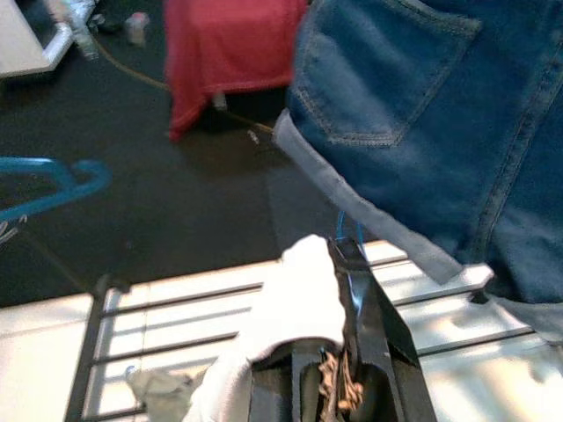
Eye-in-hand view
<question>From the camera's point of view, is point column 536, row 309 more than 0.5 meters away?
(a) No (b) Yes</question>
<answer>(a) No</answer>
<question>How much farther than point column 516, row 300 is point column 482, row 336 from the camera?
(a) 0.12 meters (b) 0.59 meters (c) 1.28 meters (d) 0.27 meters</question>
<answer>(b) 0.59 meters</answer>
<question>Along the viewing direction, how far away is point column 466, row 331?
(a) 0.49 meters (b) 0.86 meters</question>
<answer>(b) 0.86 meters</answer>
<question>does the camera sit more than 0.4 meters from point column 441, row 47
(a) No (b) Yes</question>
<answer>(a) No</answer>
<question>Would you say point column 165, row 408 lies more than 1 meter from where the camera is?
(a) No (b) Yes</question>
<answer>(a) No</answer>
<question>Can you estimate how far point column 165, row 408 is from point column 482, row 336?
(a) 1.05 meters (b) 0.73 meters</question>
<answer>(b) 0.73 meters</answer>
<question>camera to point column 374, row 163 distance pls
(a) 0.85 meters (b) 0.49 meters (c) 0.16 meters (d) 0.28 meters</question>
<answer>(d) 0.28 meters</answer>
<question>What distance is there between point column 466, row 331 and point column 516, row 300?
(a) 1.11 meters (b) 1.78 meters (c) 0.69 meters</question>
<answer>(c) 0.69 meters</answer>
